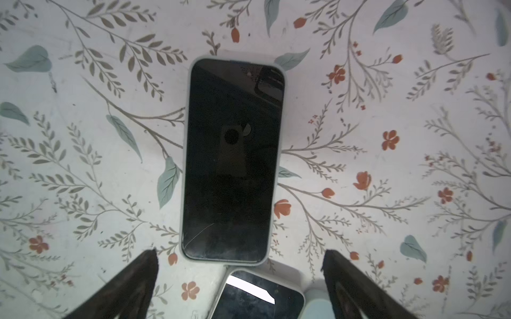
Q: Starting from the current fingertip position, how should the arm move in the gripper frame to reach the pale blue phone case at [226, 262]?
A: left 1.1 cm, down 5.3 cm, forward 3.7 cm
